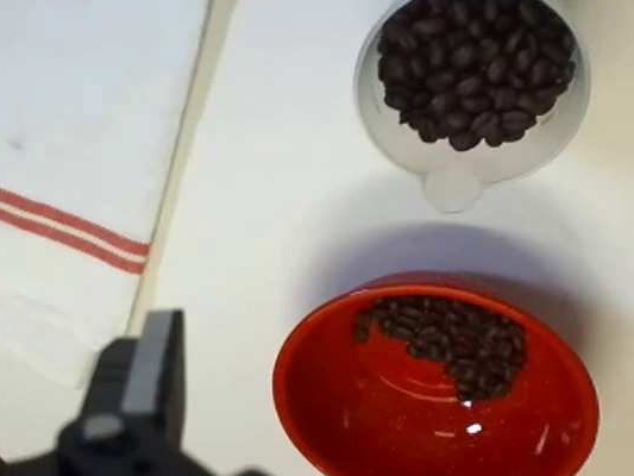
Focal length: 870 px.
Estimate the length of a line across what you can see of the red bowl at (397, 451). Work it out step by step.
Physical size ≈ 16.6 cm
Edge pixels: (273, 383), (598, 415)
Size in pixels = √((598 - 273)² + (415 - 383)²) = 327 px
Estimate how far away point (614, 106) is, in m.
0.40
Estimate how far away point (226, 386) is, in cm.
56.8
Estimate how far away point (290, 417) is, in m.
0.49
